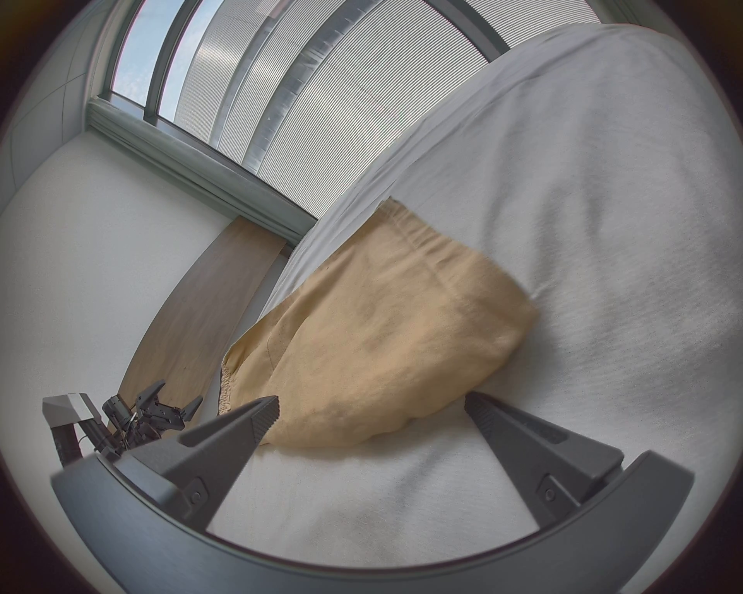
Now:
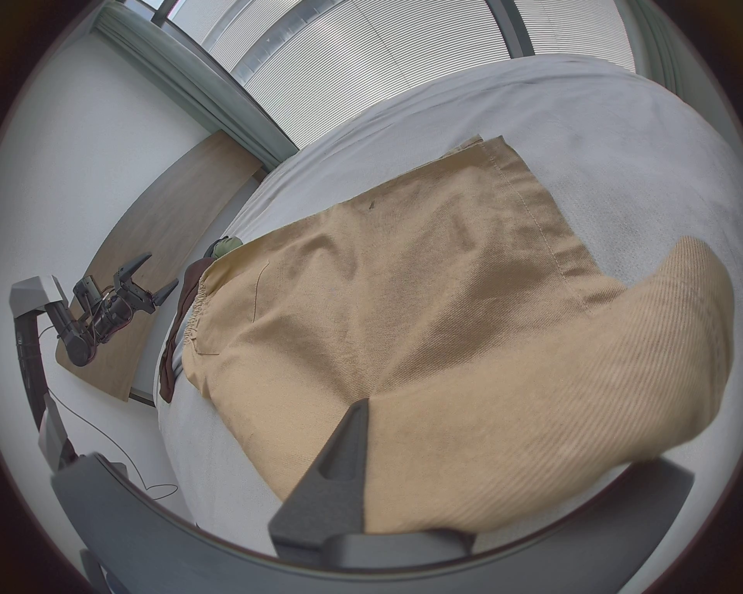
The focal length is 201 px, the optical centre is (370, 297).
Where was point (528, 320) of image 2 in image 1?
moved
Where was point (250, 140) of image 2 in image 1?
[270, 222]
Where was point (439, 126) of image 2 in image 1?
[453, 179]
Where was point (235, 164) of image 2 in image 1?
[261, 246]
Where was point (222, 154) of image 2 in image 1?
[246, 239]
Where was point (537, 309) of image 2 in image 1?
moved
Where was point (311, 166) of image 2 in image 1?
[323, 248]
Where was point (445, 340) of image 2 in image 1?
moved
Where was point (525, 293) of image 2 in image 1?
moved
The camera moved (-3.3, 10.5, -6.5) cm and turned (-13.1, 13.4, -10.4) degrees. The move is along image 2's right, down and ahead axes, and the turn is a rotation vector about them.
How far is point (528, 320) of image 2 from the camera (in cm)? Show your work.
In image 1: it moved, so can't triangulate
Estimated depth ≈ 8.5 cm
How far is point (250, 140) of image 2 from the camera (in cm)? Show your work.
In image 1: (270, 222)
Lens distortion: too large to triangulate
Estimated depth ≈ 92.2 cm
